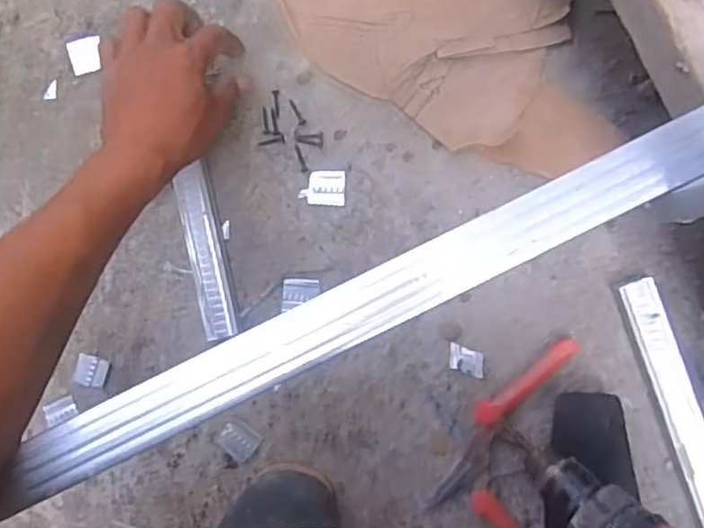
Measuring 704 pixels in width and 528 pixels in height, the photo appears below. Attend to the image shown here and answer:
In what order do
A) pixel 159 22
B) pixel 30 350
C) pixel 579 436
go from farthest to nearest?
1. pixel 579 436
2. pixel 159 22
3. pixel 30 350

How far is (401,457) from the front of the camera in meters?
0.560

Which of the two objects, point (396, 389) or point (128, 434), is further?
point (396, 389)

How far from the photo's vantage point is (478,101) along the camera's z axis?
1.762ft

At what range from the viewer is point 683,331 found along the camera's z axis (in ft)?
1.780

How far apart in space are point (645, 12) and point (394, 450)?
1.202 feet

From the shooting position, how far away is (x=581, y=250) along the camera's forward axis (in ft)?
1.774

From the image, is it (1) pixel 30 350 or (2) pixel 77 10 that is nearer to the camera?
(1) pixel 30 350

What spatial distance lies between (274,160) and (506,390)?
260 millimetres

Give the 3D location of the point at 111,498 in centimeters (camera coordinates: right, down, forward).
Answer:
(-19.6, 19.0, 55.9)

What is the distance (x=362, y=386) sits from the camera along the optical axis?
55.5 cm

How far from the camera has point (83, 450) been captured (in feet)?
1.060

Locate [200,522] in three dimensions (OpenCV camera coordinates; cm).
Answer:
(-12.3, 20.7, 55.9)

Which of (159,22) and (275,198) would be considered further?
(275,198)

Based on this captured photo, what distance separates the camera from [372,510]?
0.562 metres

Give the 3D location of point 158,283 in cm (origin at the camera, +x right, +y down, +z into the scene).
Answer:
(-16.0, 1.6, 55.5)

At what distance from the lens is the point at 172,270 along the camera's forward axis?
55.4cm

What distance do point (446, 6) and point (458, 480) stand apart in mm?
374

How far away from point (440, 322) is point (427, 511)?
0.150 meters

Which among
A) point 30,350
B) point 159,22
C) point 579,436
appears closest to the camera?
point 30,350

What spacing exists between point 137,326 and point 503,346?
0.972 feet

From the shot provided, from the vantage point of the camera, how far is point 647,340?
0.529 meters

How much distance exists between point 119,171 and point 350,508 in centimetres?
33.1
